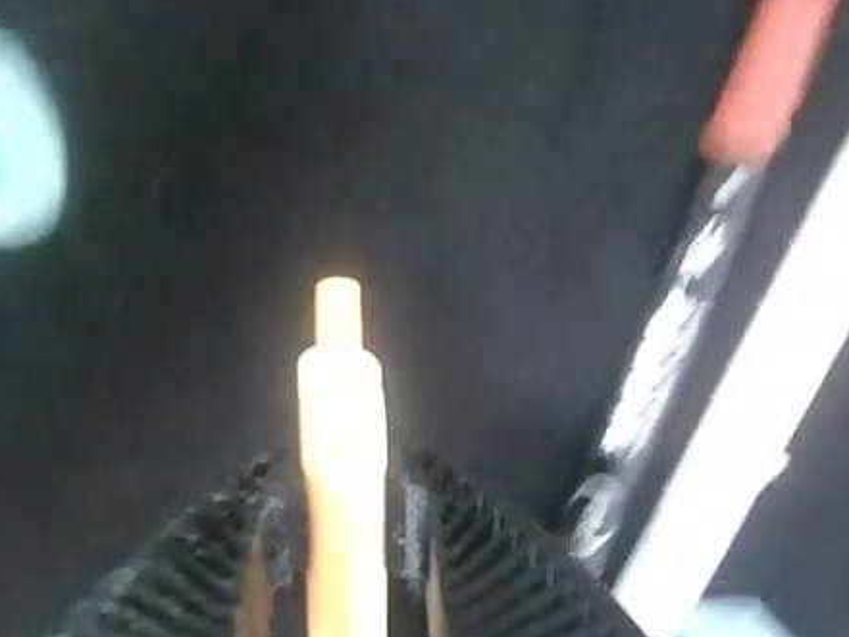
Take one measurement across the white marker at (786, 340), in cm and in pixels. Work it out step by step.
True size ≈ 1.4 cm
Endpoints: (751, 322), (830, 363)
Size in pixels = √((830 − 751)² + (363 − 322)²) = 89 px
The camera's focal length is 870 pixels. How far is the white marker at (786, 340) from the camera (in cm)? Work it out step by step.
Distance from the camera = focal length × true size ÷ size in pixels = 870 × 1.4 ÷ 89 = 13.7 cm
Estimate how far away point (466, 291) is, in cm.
13.4
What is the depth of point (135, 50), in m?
0.121
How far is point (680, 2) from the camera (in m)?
0.124
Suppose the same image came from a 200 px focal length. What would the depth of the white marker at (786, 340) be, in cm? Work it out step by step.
Distance from the camera = focal length × true size ÷ size in pixels = 200 × 1.4 ÷ 89 = 3.1 cm
